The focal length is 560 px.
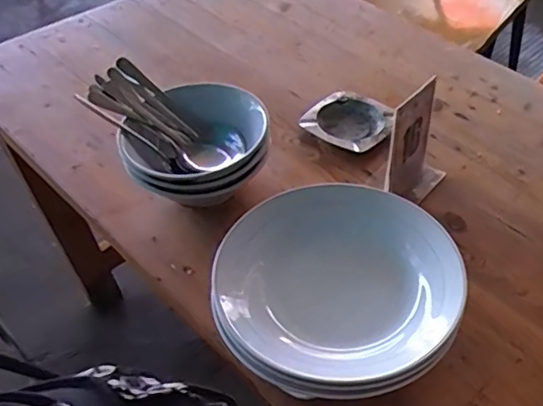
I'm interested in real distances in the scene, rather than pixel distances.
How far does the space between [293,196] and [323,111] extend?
0.216m

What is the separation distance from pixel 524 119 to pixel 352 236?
0.359 metres

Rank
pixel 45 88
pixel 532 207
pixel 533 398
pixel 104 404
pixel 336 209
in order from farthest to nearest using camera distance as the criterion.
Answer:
pixel 45 88
pixel 532 207
pixel 336 209
pixel 533 398
pixel 104 404

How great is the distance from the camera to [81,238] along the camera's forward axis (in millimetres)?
1219

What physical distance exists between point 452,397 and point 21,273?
3.681 feet

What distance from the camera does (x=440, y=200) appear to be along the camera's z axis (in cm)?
63.3

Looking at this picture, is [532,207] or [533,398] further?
[532,207]

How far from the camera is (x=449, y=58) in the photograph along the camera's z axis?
0.836 m

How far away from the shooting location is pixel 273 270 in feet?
1.714

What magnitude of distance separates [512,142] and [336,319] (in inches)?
14.80

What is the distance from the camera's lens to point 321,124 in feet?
2.390

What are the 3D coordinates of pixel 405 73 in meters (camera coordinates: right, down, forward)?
(0.195, -0.185, 0.806)

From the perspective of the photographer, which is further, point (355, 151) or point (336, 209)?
point (355, 151)

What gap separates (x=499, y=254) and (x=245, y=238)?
0.266 metres

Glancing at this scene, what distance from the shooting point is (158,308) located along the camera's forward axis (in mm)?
1271

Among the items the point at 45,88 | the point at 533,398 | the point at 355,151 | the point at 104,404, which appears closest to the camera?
the point at 104,404

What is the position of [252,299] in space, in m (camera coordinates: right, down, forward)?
(-0.016, 0.088, 0.503)

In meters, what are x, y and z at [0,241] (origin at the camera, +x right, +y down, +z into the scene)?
(-0.605, 0.091, 1.326)

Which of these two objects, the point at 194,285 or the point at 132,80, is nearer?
the point at 194,285

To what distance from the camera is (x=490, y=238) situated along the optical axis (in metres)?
0.579

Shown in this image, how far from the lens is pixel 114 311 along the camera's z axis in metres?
1.284

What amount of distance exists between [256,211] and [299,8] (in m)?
0.496

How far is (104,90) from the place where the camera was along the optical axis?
635 millimetres
